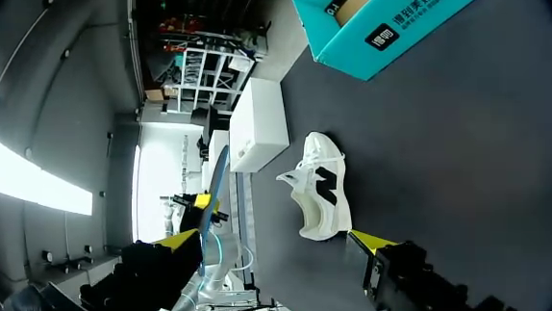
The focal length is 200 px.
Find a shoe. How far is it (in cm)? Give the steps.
Location: (315, 180)
Edge pixels: (303, 151), (337, 232)
Size in the image = sqrt((337 - 303)^2 + (232 - 151)^2) = 88 px
True size: about 22.1 cm
Distance = focal length * true size / size in the image = 200 * 22.1 / 88 = 50.2 cm
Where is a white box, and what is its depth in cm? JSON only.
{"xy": [258, 125], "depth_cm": 72.3}
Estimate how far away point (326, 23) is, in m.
0.448
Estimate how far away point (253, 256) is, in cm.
110.5
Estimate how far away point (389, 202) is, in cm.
36.2
